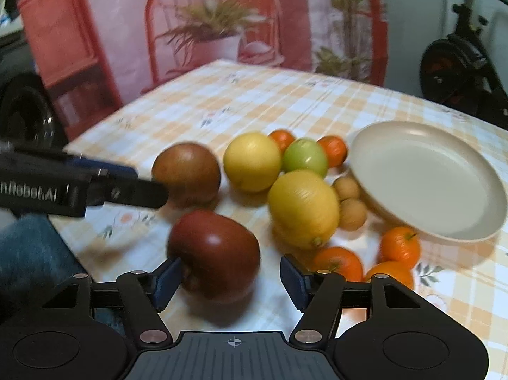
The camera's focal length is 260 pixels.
What is the direct line distance between the bare plate @ column 418, row 172 and the orange fruit @ column 336, row 259 in centimetres?
Measured point to point, the bare plate @ column 418, row 172 and the orange fruit @ column 336, row 259 are 17.5 centimeters apart.
Can the hand, opened 10 centimeters, get around the dark red apple @ column 218, row 253? (yes/no)
Yes.
what is distance of the bare plate to the camera
Answer in centimetres.
The bare plate sits 23.7 centimeters from the camera.
Work out which of the orange fruit @ column 336, row 259 and the dark red apple @ column 218, row 253 is closer to the camera.
Comparing how far the orange fruit @ column 336, row 259 and the dark red apple @ column 218, row 253 are from the camera, the nearer is the dark red apple.
